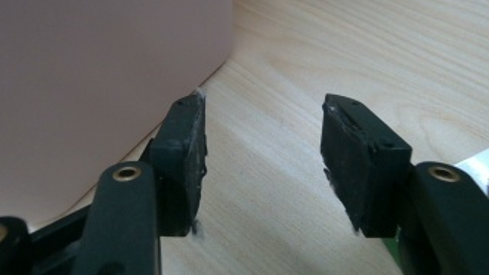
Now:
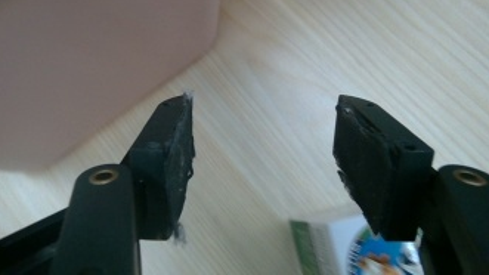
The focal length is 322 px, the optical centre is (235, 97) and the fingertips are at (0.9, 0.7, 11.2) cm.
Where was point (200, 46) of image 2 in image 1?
[218, 57]
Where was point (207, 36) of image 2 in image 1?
[224, 45]
